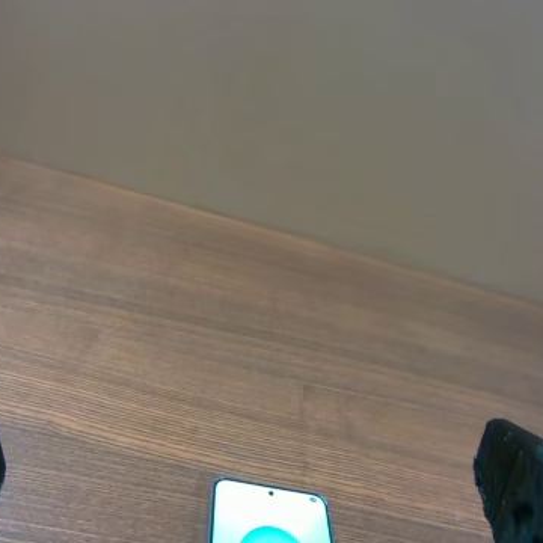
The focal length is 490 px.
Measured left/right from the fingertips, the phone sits one centimetre right.
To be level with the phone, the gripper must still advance eleven centimetres.
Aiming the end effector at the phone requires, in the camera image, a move down.
